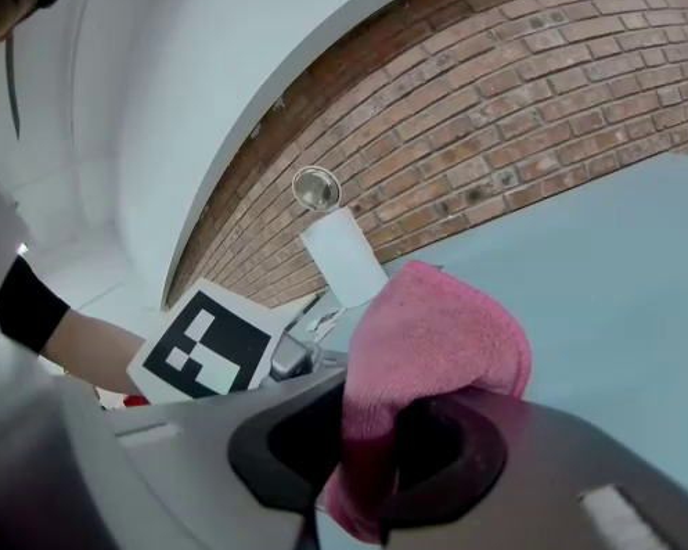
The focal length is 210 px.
Query: In this picture, how far from the camera is the pink cloth at 432,334? No need to be exact. Tell me briefly.
Result: 8 centimetres.
Query: In this picture, how far from the camera is pixel 413,369? No need to be exact. Tell me briefly.
Result: 7 centimetres.
Query: In this picture, how far from the camera is pixel 205,359? No need to be exact. Tell me briefly.
Result: 10 centimetres.
Query: In this picture, how far from the camera is pixel 211,311? No need to be exact. Tell me briefly.
Result: 11 centimetres.
Query: In this picture, how far from the camera is pixel 554,295? No need to be exact. Tell me briefly.
Result: 17 centimetres.
Query: In this picture, how far from the camera is pixel 436,218? No need to be exact. Tell me briefly.
Result: 55 centimetres.
Query: Where along the depth axis is pixel 310,125, counting from the camera? No need to be exact. Answer in a sentence.
Result: The camera is 60 centimetres from pixel 310,125.
